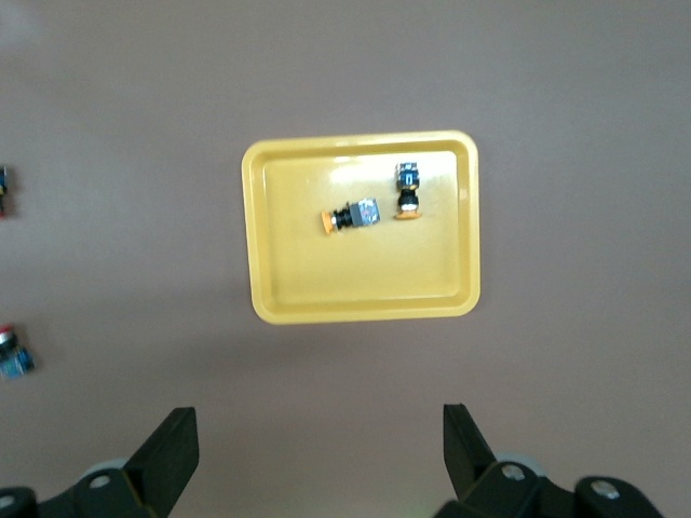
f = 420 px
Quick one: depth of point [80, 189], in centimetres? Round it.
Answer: approx. 63 centimetres
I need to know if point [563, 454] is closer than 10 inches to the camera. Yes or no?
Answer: no
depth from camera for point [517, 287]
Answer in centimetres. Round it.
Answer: approx. 62 centimetres
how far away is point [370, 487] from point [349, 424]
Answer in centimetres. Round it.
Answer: approx. 11 centimetres
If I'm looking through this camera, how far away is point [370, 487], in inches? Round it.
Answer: approx. 26 inches
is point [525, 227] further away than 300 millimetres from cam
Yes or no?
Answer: yes
